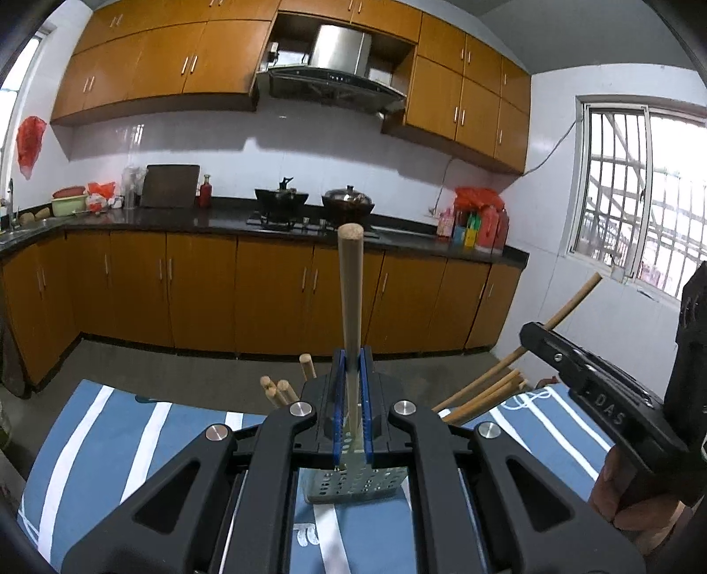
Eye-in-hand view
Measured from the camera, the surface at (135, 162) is 1.30 m away.
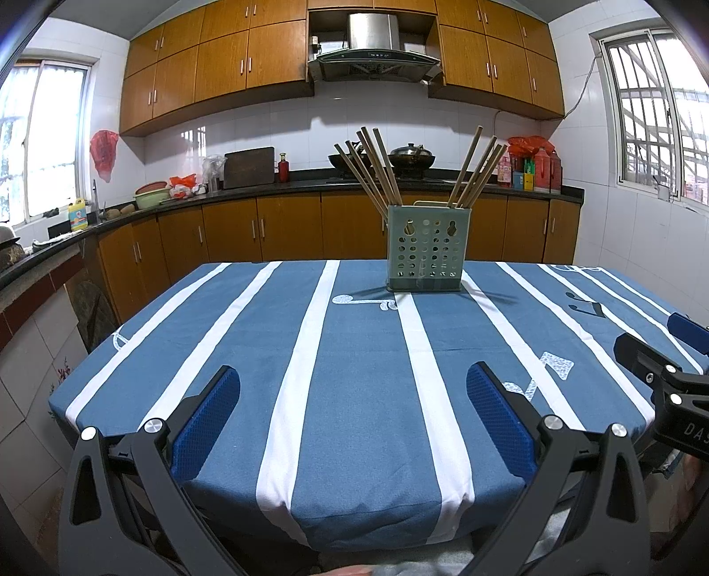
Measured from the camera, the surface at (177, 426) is 0.07 m away.
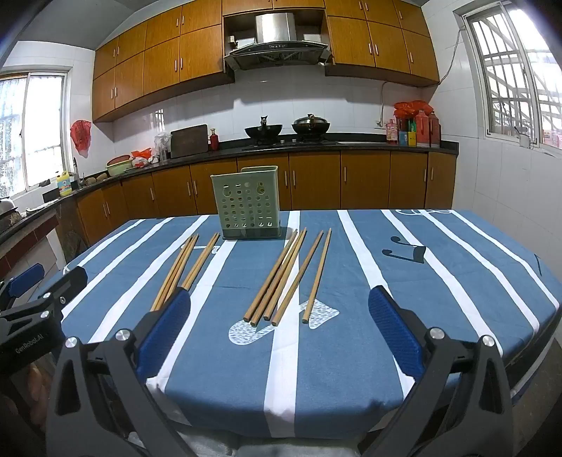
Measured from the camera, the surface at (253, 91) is 1.76 m away.
